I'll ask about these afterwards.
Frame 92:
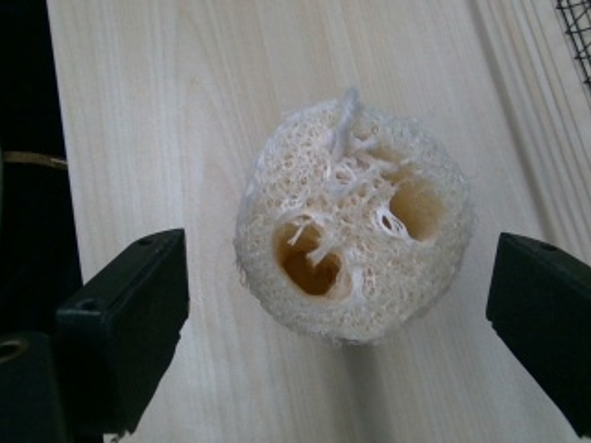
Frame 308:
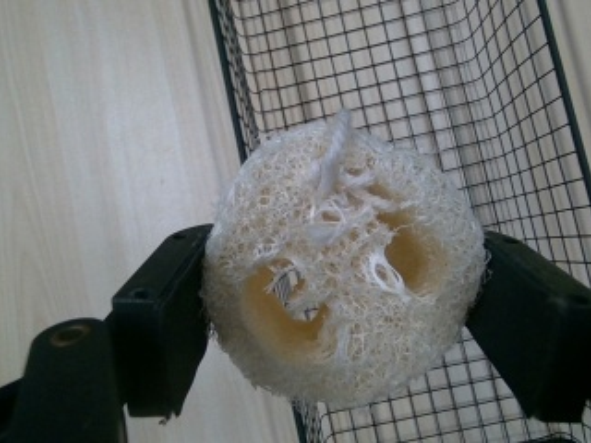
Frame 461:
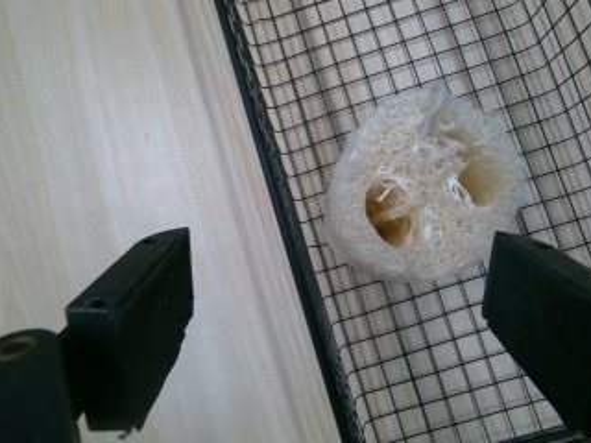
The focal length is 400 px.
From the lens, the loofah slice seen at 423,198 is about 13 centimeters away.
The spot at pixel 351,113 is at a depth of 22 centimeters.
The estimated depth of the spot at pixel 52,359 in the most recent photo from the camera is 6 centimeters.
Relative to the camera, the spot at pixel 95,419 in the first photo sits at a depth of 7 centimeters.
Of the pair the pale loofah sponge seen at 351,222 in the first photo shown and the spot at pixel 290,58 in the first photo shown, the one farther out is the spot at pixel 290,58 in the first photo shown.
